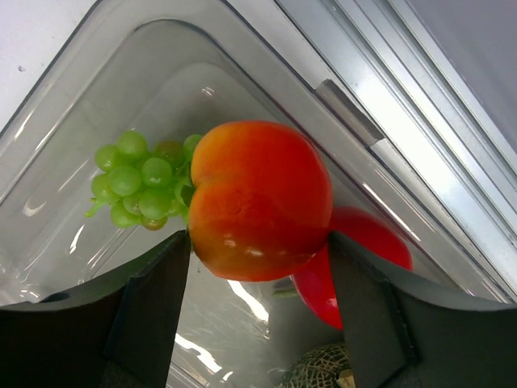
**Question:** Checking: how far is the tomato seen at (261, 210) from my camera right now?
**Answer:** Measured from the camera, the tomato seen at (261, 210) is 0.121 m away.

**Question:** Check whether the width of the tomato seen at (261, 210) is under 0.04 m.
**Answer:** No

